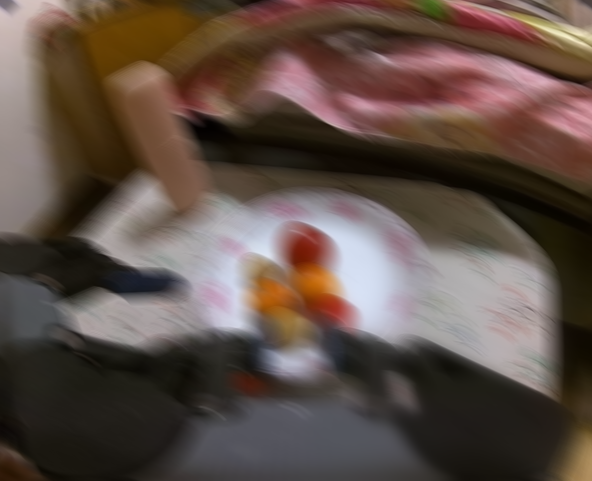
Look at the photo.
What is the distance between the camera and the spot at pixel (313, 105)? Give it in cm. Roughly 23.8 centimeters.
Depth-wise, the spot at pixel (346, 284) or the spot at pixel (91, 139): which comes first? The spot at pixel (346, 284).
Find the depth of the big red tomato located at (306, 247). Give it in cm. Roughly 22.6 centimeters.
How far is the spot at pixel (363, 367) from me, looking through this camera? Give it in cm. Roughly 7.4 centimeters.
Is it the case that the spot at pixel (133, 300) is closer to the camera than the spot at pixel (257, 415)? Nope.
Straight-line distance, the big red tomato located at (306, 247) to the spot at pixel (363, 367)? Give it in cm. Roughly 15.5 centimeters.
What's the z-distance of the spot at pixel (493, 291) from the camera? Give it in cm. Roughly 20.4 centimeters.
